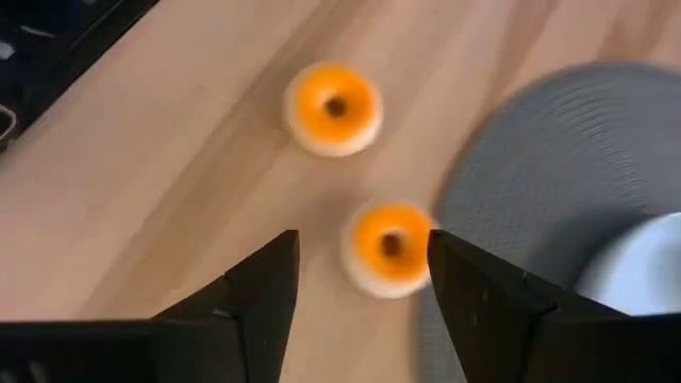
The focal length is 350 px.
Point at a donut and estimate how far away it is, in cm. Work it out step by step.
Pixel: (332, 99)
Edge pixels: (288, 89), (376, 133)
Size in the image = √((376 − 288)² + (133 − 89)²) = 98 px
True size ≈ 4.7 cm
Distance from the camera = focal length × true size / size in the image = 350 × 4.7 / 98 = 16.8 cm
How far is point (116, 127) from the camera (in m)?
0.155
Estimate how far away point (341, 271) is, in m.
0.170
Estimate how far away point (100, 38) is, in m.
0.156
